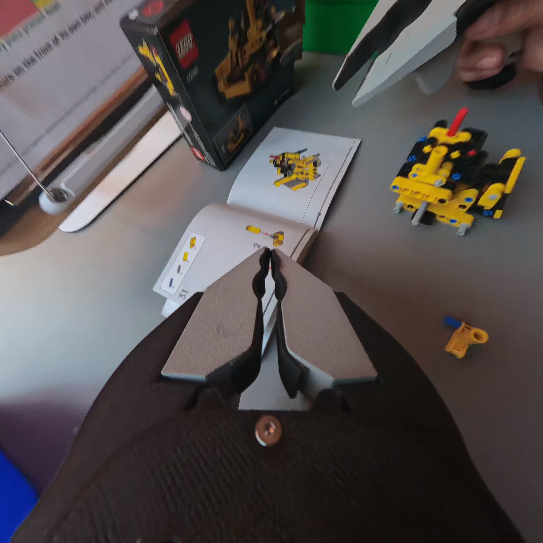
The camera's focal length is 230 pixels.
- farther from lens, pixel (166,44) or pixel (177,362): Pixel (166,44)
- range to pixel (278,242): 17.6 centimetres
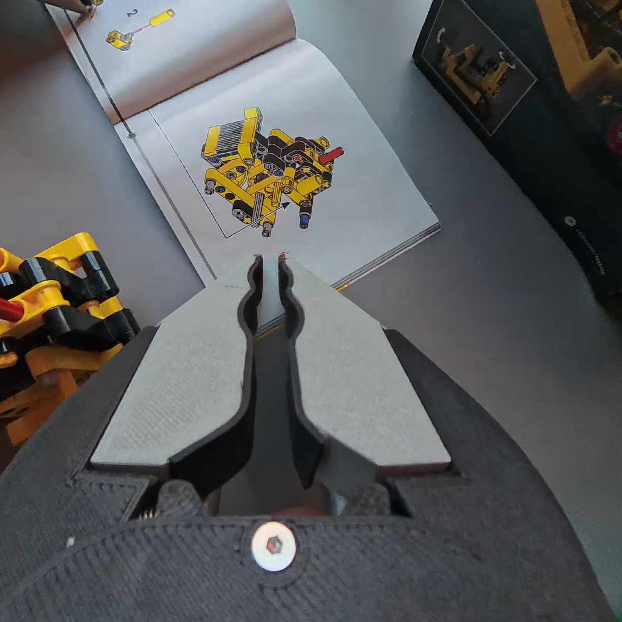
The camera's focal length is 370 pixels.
- farther from lens, pixel (592,235) or pixel (573,27): Pixel (592,235)
- range to pixel (178,454): 6.4 centimetres
